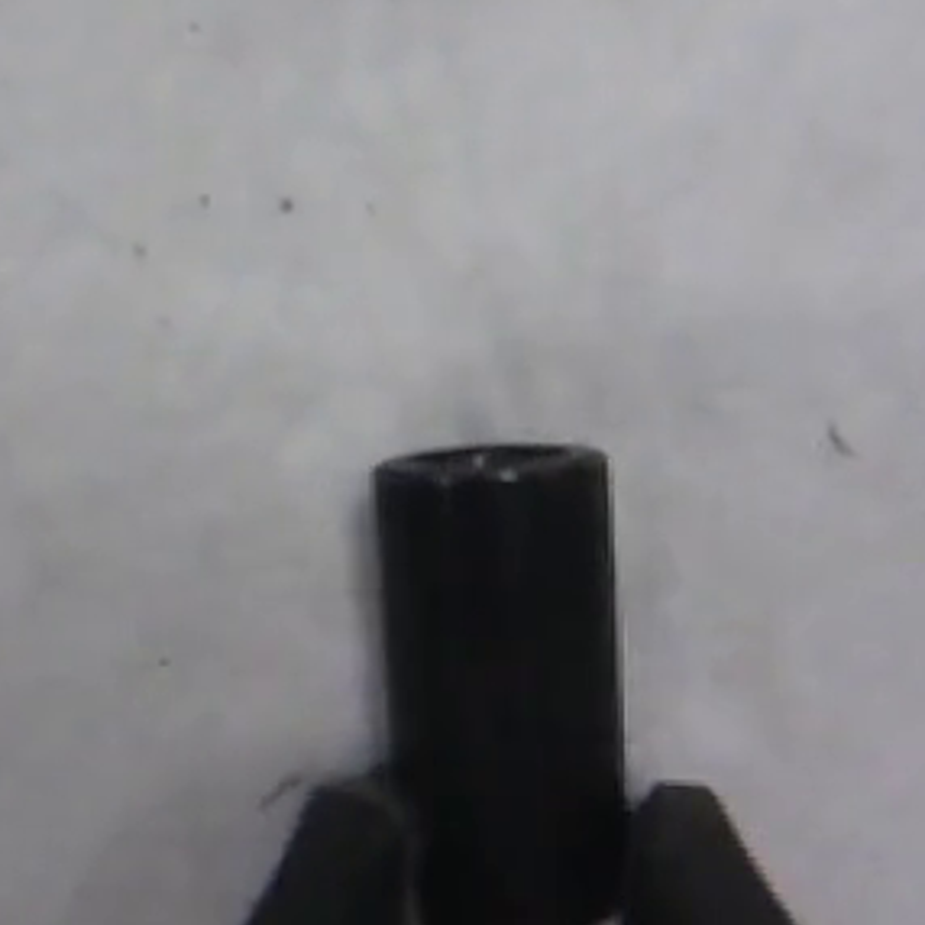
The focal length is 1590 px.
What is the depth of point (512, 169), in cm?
12.1
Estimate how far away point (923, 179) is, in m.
0.13
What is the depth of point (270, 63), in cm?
11.7
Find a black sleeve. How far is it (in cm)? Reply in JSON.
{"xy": [493, 661], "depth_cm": 11.2}
